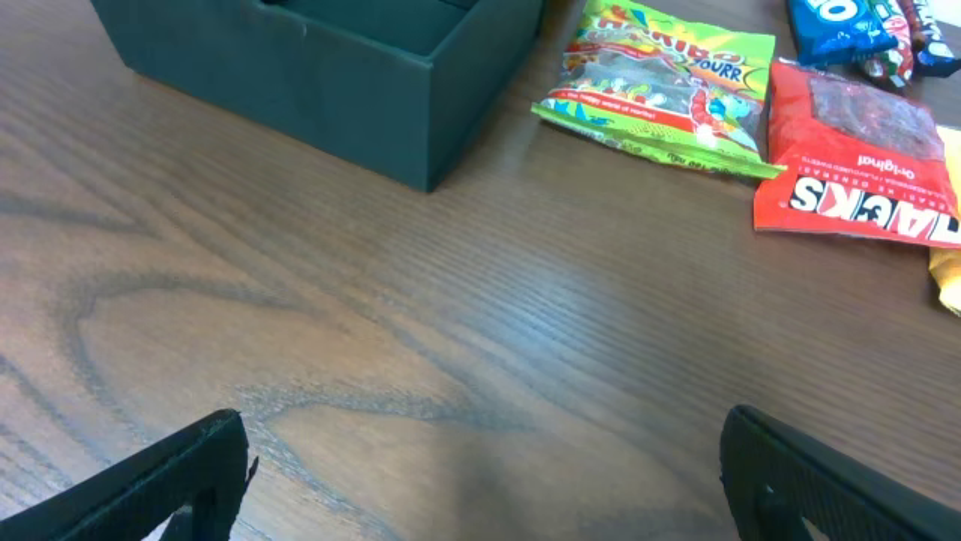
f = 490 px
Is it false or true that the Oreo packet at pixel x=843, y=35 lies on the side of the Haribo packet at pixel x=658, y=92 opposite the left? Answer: true
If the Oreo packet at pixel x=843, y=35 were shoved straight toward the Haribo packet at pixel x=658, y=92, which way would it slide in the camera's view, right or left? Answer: left
